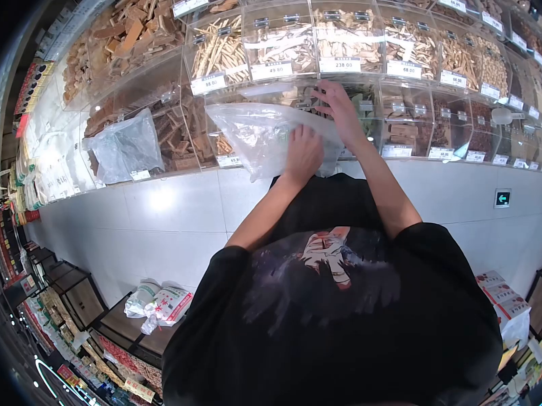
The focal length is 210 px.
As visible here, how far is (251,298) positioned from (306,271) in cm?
8.2

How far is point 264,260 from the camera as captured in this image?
1.063ft

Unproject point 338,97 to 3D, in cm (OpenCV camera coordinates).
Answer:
(11.7, -19.0, 32.5)

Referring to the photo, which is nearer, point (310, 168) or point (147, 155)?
point (310, 168)

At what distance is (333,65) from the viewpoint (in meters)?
0.409

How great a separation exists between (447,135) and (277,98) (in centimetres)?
64.7

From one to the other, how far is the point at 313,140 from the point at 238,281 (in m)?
0.336

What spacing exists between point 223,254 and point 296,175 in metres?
0.230

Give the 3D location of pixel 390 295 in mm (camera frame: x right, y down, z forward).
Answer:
(143, 112, 206)

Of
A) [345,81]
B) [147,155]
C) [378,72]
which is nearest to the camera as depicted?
[378,72]

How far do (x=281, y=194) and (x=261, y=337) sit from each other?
30.3cm

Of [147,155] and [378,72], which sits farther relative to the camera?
[147,155]

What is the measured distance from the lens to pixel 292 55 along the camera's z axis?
455 mm

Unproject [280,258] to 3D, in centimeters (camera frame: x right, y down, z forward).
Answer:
(1.4, 8.5, 31.5)

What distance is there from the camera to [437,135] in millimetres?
548

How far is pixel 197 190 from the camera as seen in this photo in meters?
1.635

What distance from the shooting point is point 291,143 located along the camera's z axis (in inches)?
18.78

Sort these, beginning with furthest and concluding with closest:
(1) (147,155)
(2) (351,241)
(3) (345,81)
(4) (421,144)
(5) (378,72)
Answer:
(1) (147,155)
(4) (421,144)
(3) (345,81)
(5) (378,72)
(2) (351,241)

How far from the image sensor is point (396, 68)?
37.2 centimetres

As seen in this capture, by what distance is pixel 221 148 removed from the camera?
63.5 cm

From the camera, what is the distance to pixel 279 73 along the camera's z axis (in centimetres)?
44.3

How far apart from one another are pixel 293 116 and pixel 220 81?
0.214m

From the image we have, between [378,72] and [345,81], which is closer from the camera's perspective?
[378,72]
